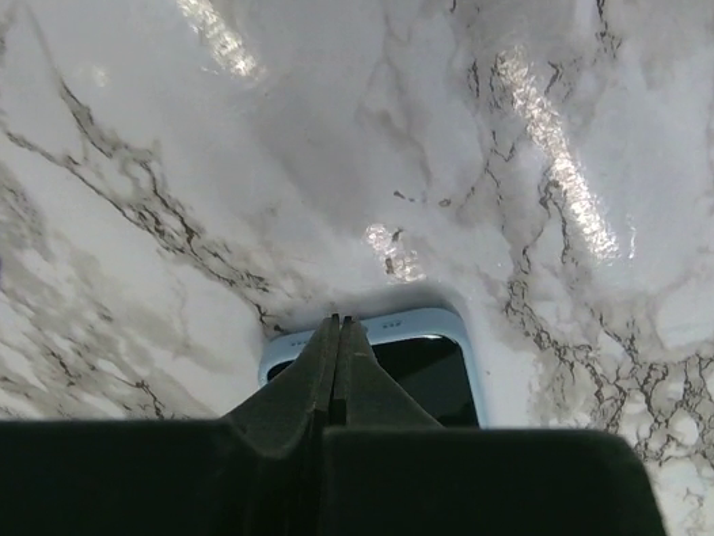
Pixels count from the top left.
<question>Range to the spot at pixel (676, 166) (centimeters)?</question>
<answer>14.6 cm</answer>
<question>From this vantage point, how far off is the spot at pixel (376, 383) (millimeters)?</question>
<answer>97 mm</answer>
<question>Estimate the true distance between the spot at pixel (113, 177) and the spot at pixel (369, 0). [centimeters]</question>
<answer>8.8 cm</answer>
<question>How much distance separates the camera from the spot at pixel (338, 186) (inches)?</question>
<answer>6.1 in</answer>
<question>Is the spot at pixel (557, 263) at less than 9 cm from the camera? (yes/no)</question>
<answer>no</answer>
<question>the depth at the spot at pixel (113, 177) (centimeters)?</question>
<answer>15.4 cm</answer>
